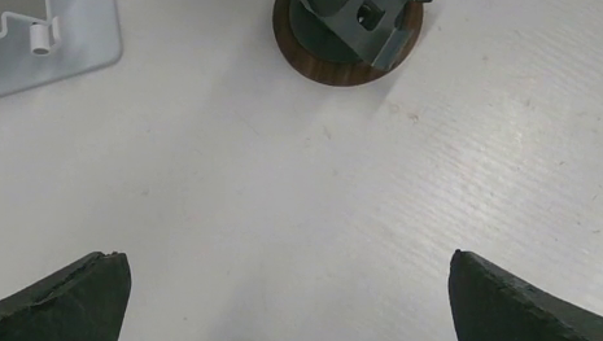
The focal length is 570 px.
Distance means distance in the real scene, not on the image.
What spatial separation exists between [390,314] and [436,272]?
35 millimetres

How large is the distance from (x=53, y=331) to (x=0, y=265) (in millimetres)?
305

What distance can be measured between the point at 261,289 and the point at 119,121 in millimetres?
146

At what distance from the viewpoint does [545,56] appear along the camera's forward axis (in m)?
0.333

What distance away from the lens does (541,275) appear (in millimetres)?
309

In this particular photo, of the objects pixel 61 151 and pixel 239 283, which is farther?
pixel 61 151

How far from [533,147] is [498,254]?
65 mm

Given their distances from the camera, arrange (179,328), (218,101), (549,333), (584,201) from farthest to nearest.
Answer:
(218,101), (179,328), (584,201), (549,333)

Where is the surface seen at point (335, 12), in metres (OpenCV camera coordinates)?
(0.016, -0.075, 0.270)

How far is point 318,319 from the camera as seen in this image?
323 millimetres

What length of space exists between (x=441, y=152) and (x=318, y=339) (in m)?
0.130

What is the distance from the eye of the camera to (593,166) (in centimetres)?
31.6

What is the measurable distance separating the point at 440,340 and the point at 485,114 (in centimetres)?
13.2

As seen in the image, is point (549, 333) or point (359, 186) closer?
point (549, 333)

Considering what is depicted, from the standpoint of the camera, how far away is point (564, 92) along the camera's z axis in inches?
12.86

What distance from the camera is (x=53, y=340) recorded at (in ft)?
0.333

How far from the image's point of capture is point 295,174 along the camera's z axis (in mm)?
343

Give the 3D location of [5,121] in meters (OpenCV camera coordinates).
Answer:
(-0.205, -0.034, 0.385)

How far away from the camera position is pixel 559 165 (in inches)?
12.56

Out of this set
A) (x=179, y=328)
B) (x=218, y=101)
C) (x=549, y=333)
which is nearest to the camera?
(x=549, y=333)

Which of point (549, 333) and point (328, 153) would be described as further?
point (328, 153)

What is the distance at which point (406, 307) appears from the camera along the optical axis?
317 millimetres

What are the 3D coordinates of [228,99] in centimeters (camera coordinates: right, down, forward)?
(-4.6, -4.5, 36.1)
